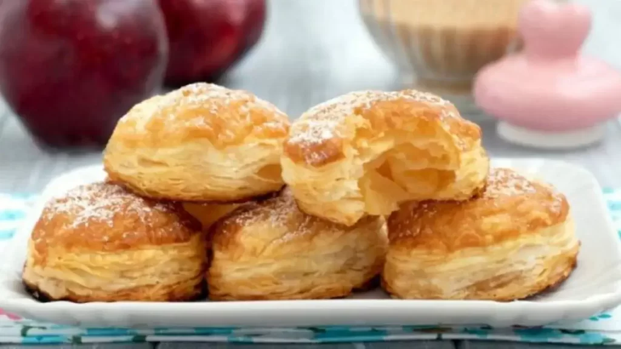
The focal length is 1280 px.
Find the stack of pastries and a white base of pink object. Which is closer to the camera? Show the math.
Stack of pastries: at (298, 206), depth ≈ 44.6 cm
White base of pink object: at (550, 137), depth ≈ 64.5 cm
Depths: 44.6 < 64.5
Closer: stack of pastries
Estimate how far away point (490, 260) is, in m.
0.432
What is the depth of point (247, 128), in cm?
45.8
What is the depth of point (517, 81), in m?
0.640
